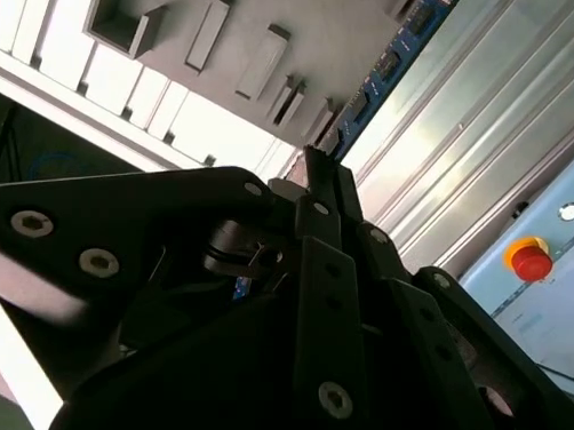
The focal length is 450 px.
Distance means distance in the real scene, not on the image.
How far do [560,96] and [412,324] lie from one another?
339 millimetres

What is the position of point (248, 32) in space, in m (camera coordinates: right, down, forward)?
(-0.028, -0.135, 0.334)

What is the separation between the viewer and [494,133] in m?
0.369

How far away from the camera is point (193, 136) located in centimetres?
38.9

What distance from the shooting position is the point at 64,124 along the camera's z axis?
15.35 inches

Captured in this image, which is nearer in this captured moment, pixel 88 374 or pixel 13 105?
pixel 88 374

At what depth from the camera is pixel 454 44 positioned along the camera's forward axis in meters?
0.335

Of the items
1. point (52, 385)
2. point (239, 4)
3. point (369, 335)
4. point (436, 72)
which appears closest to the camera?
point (52, 385)

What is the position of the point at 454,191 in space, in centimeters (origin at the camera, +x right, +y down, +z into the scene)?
(14.9, -2.1, 40.0)

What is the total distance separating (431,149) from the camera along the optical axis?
380 millimetres

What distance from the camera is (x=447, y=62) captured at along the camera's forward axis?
34.2 centimetres

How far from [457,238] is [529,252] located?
0.235ft

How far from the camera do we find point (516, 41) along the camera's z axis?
33.1cm

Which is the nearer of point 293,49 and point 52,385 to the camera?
point 52,385

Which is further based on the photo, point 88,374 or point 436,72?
point 436,72

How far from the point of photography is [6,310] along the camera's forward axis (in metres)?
0.073

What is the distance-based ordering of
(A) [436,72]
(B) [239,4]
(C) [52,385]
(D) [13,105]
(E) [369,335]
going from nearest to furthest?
(C) [52,385] < (E) [369,335] < (B) [239,4] < (A) [436,72] < (D) [13,105]

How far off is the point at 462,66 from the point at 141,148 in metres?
0.273

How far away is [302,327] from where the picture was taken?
3.07 inches

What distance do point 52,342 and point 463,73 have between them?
0.348 metres

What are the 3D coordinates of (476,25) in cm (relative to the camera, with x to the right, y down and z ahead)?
(13.8, -13.8, 32.7)

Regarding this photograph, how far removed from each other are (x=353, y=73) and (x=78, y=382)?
31.8 centimetres

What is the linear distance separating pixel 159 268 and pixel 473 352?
0.078 metres
